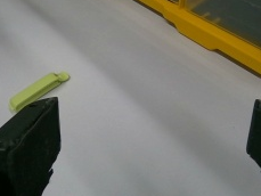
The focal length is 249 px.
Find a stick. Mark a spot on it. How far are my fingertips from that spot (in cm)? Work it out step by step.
Where the fingertips would meet: at (149, 106), depth: about 11.2 cm
Stick: at (38, 91), depth: about 25.5 cm
Forward = object depth - fingertip depth = 25.5 - 11.2 = 14.3 cm
Right of the fingertips: about -10.3 cm
Down from the fingertips: about -0.7 cm
Distance = sqrt(forward^2 + right^2 + down^2) = sqrt(14.3^2 + (-10.3)^2 + (-0.7)^2) = 17.6 cm
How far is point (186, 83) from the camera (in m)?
0.26
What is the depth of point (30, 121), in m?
0.08
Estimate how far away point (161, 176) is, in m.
0.20
